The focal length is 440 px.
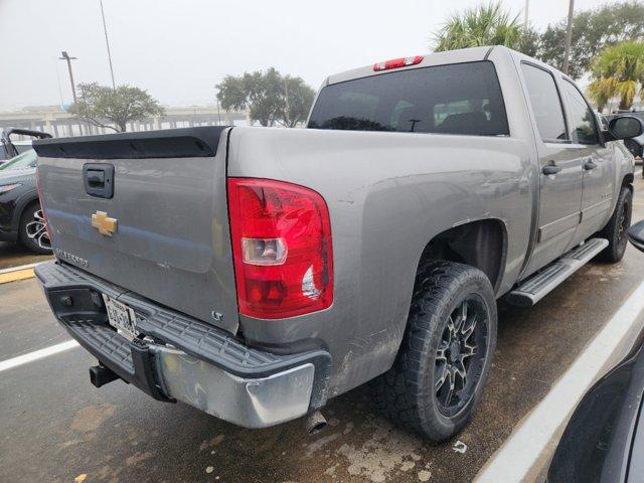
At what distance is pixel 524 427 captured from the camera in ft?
7.18

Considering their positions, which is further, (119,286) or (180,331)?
(119,286)

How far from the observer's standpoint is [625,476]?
86 centimetres

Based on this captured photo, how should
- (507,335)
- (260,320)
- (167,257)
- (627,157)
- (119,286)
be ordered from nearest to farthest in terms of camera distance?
(260,320) < (167,257) < (119,286) < (507,335) < (627,157)

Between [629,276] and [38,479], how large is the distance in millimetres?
5086

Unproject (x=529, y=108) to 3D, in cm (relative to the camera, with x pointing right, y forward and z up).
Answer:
(127, 267, 81)

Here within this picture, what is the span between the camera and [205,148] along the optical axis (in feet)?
4.64

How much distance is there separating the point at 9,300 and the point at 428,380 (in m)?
4.59

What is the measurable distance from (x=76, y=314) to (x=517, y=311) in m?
3.26

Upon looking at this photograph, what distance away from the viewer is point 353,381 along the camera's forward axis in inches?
64.9

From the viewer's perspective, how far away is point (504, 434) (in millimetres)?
2150

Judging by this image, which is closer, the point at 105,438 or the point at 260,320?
the point at 260,320

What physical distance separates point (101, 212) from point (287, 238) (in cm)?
104

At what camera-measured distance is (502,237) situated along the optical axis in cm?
242

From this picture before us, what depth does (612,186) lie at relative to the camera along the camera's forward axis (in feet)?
13.5

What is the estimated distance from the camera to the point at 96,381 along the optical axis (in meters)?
2.07

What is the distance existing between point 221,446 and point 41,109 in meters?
88.0

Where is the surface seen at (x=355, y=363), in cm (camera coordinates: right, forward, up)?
(12, 161, -45)

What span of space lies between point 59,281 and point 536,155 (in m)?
2.73

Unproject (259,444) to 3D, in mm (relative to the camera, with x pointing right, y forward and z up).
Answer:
(-315, 2186, -1014)

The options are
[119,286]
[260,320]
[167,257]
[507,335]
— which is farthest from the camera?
[507,335]

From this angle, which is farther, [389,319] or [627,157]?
[627,157]

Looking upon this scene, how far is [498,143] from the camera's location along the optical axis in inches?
90.9
